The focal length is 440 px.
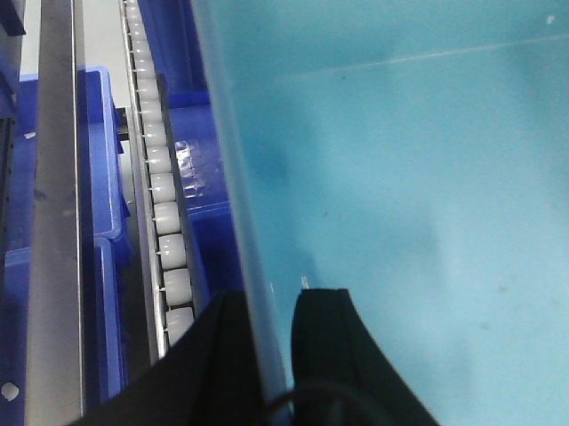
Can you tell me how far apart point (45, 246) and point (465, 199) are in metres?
0.31

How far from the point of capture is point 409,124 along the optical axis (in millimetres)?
213

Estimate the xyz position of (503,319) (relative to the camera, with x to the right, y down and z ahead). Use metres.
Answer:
(0.103, 0.057, 0.199)

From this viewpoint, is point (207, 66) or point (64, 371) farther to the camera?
point (64, 371)

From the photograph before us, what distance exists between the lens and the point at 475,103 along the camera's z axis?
0.22 meters

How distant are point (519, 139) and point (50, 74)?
0.44m

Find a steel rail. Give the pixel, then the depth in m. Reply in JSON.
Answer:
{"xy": [53, 223], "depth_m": 0.361}

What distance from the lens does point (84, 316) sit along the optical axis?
0.33 meters

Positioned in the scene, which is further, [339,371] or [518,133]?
[518,133]

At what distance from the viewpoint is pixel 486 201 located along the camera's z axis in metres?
0.21

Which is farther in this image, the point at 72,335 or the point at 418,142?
the point at 72,335

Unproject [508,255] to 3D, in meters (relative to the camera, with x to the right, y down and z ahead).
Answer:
(0.108, 0.028, 0.204)

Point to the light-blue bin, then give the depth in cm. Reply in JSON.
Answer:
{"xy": [400, 177], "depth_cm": 21.0}

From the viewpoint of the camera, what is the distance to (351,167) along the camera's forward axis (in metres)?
0.21

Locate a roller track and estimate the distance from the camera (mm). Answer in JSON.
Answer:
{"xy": [161, 214], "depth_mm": 437}

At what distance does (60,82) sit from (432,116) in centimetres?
39.4

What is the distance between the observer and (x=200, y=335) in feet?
0.29

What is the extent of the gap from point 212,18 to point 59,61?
1.357ft

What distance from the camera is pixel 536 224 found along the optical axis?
204mm

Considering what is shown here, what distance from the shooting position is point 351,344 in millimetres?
86
